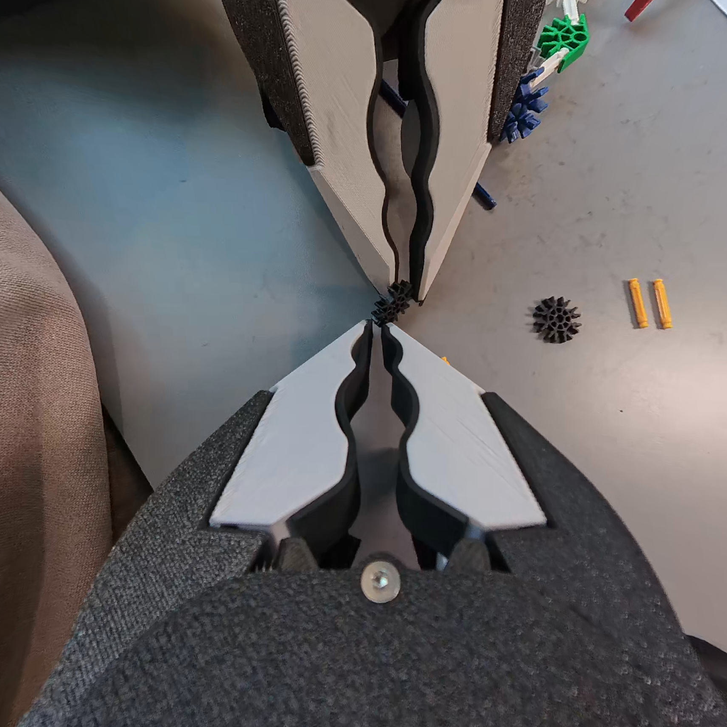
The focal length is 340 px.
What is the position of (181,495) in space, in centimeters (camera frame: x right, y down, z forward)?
(-3.6, 2.6, 7.0)

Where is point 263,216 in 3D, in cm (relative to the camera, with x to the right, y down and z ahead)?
(-4.7, -7.1, 16.6)

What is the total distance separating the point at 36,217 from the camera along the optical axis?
16.1cm

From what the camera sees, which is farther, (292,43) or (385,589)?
(292,43)

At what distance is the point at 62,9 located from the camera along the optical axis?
178 millimetres

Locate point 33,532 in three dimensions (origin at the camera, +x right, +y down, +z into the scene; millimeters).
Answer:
(-115, 59, 125)

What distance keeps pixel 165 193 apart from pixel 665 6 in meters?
0.309

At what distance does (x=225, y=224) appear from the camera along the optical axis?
0.540ft

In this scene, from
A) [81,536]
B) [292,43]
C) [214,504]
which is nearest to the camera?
[214,504]

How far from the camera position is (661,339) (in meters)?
0.164

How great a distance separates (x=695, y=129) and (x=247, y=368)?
0.907 ft

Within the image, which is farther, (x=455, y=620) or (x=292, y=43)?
(x=292, y=43)

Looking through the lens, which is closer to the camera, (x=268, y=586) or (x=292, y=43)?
(x=268, y=586)

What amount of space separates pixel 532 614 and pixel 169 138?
0.223 meters

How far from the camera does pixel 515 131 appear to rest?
0.549ft

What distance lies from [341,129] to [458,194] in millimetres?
47

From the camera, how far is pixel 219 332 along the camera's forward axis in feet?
0.514

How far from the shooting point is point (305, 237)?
16.5 centimetres

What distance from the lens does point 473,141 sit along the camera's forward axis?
116 mm

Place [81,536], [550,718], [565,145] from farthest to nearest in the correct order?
[565,145]
[81,536]
[550,718]

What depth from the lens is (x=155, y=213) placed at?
164 mm

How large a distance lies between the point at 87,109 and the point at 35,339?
0.399 ft

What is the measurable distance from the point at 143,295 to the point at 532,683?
18.1 cm
